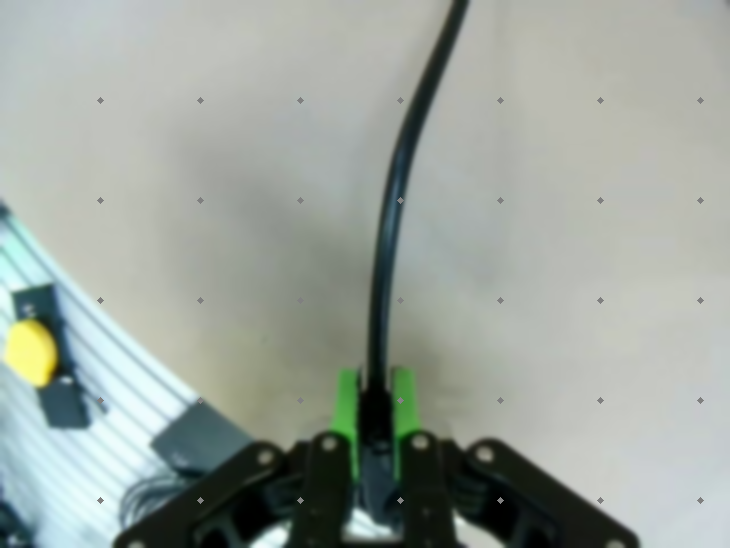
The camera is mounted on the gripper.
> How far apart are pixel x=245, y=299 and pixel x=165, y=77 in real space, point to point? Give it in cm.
11.1 cm
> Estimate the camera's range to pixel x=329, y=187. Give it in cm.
17.0 cm
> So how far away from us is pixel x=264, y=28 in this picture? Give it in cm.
15.6 cm
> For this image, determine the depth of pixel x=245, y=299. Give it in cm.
17.7 cm
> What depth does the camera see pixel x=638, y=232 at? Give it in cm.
17.6 cm
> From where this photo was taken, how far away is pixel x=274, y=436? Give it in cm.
18.9 cm
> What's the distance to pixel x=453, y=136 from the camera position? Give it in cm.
16.7 cm
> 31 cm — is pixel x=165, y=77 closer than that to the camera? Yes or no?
Yes
